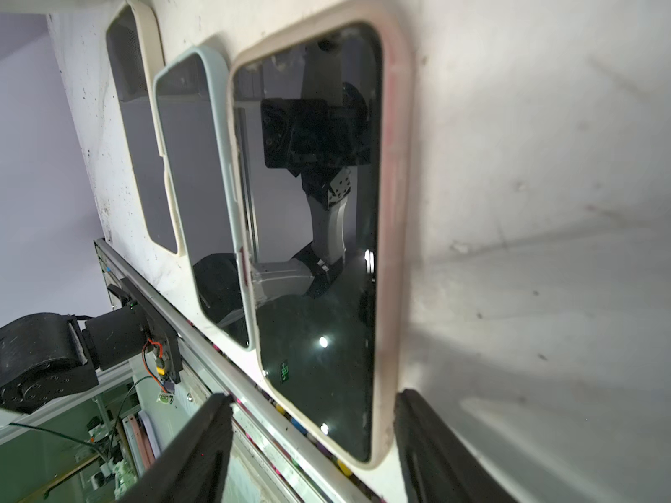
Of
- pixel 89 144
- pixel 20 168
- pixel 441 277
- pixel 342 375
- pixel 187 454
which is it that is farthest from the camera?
pixel 20 168

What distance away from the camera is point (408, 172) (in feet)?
0.28

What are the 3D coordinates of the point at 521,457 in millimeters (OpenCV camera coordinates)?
(52, 54, 86)

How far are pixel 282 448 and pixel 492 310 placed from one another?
0.607ft

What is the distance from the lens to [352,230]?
0.303 feet

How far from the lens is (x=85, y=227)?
20.60 inches

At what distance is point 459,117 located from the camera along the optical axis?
7.3cm

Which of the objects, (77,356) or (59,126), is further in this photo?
(59,126)

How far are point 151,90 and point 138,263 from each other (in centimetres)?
25.5

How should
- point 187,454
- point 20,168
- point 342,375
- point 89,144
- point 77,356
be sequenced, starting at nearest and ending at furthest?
point 187,454 → point 342,375 → point 77,356 → point 89,144 → point 20,168

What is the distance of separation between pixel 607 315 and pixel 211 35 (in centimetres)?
17.1

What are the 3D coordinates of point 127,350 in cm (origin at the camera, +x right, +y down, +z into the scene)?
(-25.9, 11.5, 33.1)

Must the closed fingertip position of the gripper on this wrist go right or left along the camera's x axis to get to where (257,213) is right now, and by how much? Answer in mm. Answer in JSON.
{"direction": "left", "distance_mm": 27}

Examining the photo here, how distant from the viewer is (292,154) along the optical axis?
101 mm

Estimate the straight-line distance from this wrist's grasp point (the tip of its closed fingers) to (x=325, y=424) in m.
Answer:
0.04

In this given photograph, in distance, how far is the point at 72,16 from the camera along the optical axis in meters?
0.27

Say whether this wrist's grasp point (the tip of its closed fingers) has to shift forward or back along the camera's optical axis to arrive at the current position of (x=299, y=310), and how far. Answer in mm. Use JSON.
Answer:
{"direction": "forward", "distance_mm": 27}

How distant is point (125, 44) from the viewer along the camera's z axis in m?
0.17

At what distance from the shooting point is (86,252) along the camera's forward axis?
21.01 inches

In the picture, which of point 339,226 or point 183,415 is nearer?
point 339,226

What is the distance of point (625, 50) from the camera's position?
0.05 meters

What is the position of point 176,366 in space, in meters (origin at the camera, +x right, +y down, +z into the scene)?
(-0.182, 0.122, 0.310)

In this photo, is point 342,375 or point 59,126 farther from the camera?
point 59,126

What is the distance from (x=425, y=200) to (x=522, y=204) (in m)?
0.02

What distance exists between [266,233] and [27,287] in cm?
65.2

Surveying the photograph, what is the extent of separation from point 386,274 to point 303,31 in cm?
7.5

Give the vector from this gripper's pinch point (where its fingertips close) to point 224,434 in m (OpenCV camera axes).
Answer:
(-0.029, 0.008, -0.004)
